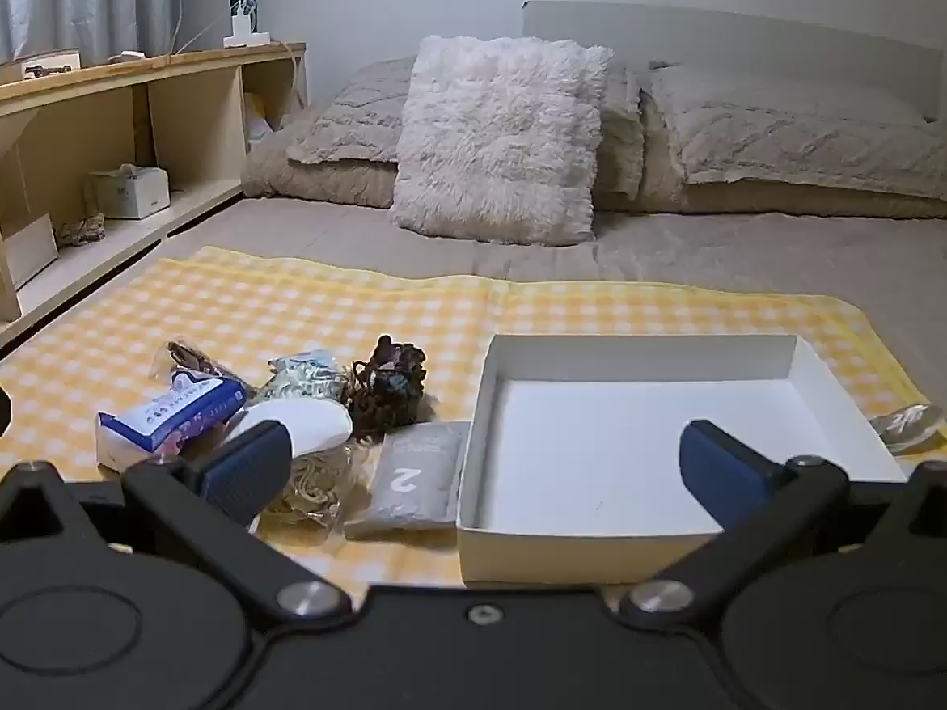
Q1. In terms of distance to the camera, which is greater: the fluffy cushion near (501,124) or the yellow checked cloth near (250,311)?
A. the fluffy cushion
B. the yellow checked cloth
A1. A

